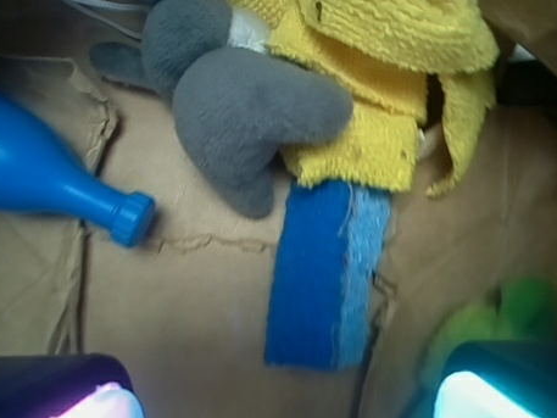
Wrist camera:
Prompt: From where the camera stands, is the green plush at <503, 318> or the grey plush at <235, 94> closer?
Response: Weighing the green plush at <503, 318> against the grey plush at <235, 94> for camera distance, the nearer is the grey plush.

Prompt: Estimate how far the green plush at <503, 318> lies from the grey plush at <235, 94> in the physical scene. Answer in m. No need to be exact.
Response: The estimated distance from the green plush at <503, 318> to the grey plush at <235, 94> is 0.11 metres.

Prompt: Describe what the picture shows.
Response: A gripper's two lit tips are over worn brown cardboard holding a grey plush toy, a yellow cloth, a flat two-tone blue piece, a blue bottle-shaped object and something blurry and green.

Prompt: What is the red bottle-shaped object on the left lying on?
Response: The bottle-shaped object on the left is blue, not red, and it is lying on brown cardboard.

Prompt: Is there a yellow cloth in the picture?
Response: Yes, there is a yellow cloth at the top.

